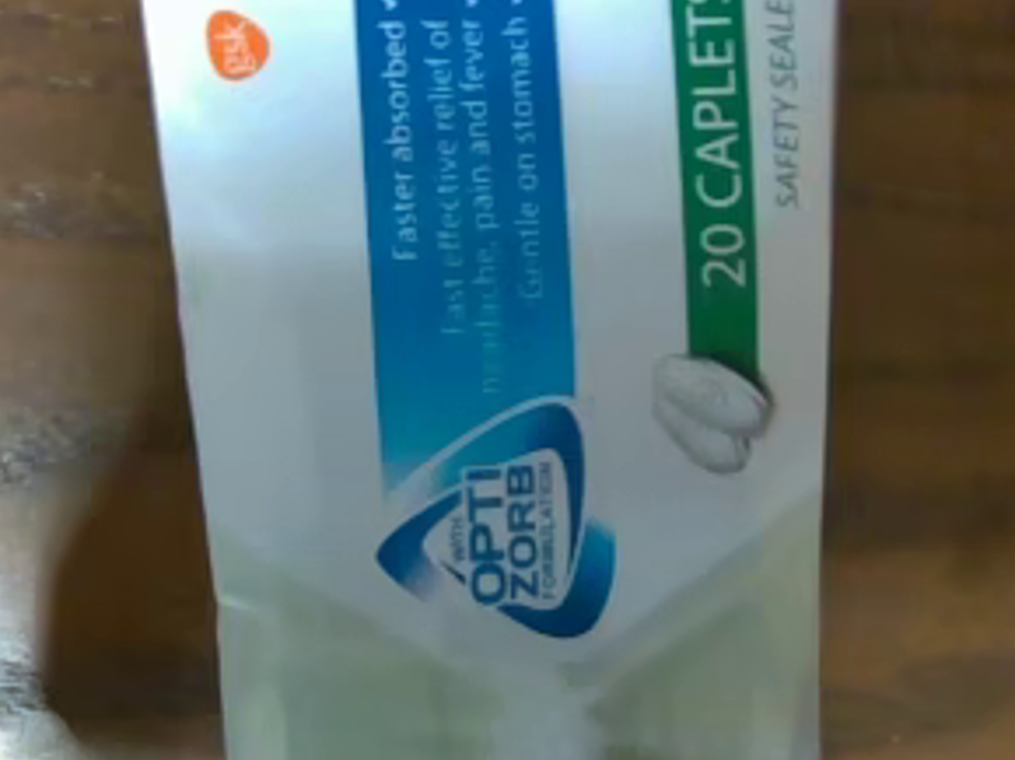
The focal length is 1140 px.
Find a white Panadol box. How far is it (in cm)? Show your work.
Pixel: (540, 68)
Edge pixels: (208, 495), (820, 495)
Size in pixels = 820 - 208 = 612 px
Real size: about 4.5 cm
Depth = focal length * real size / size in pixels = 1140 * 4.5 / 612 = 8.4 cm
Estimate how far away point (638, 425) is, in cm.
8.2
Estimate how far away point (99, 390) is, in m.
0.11
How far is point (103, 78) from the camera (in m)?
0.11
